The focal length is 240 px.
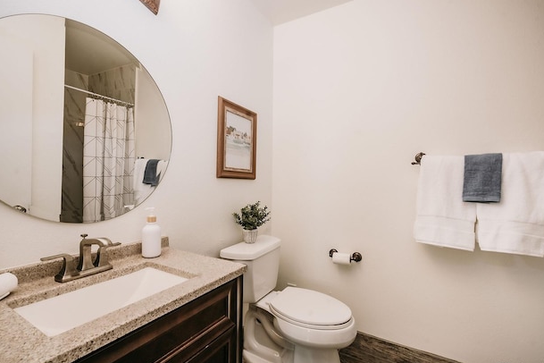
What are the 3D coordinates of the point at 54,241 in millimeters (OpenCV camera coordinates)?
(-728, 202, 779)

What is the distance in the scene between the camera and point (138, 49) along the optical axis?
1.02m

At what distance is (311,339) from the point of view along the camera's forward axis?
3.78 ft

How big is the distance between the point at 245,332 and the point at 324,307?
590mm

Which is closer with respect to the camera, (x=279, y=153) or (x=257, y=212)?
(x=257, y=212)

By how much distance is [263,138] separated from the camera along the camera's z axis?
1.91 metres

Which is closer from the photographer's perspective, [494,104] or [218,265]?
[218,265]

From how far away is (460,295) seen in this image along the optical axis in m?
1.41

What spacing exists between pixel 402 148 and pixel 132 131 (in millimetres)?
1549

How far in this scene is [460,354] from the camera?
55.4 inches

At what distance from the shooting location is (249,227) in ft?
4.96

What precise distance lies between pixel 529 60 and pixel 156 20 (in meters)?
1.93

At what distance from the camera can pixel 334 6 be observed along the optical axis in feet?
5.79

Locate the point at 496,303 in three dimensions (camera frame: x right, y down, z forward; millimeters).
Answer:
(1250, 681, 1338)

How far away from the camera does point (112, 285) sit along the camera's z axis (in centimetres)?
80

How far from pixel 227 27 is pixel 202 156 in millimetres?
873

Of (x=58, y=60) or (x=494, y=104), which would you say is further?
(x=494, y=104)

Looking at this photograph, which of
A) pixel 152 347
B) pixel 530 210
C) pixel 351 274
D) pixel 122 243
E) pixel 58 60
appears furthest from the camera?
pixel 351 274

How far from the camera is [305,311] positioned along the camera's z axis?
4.21 feet

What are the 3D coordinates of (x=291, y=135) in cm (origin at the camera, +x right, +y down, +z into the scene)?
(16, -37, 194)

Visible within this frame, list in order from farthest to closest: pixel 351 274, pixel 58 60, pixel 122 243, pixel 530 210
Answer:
pixel 351 274
pixel 530 210
pixel 122 243
pixel 58 60

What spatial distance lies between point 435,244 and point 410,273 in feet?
0.98

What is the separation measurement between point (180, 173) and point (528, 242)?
5.71 feet
